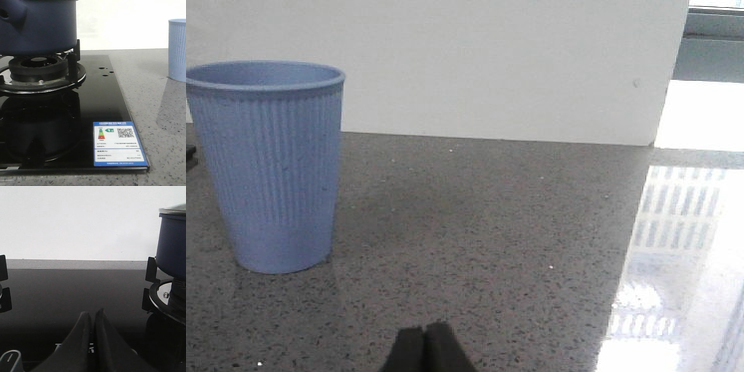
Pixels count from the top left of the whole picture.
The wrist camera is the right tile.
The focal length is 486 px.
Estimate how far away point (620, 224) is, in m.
0.366
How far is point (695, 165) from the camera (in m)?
0.486
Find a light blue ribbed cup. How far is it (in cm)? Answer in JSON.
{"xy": [267, 165], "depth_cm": 24.2}
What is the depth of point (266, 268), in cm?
27.8
